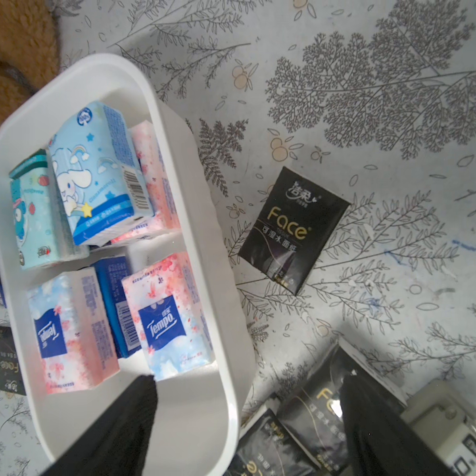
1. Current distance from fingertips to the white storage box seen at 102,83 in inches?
About 7.4 in.
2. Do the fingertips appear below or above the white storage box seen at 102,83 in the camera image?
Below.
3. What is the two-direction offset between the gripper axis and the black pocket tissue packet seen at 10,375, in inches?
Left: 9.4 in, then down: 5.7 in.
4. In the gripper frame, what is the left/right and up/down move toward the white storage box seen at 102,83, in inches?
Left: 3.8 in, then up: 3.7 in.
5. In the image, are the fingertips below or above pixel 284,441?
Above.
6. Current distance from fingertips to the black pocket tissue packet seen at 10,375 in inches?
About 11.9 in.
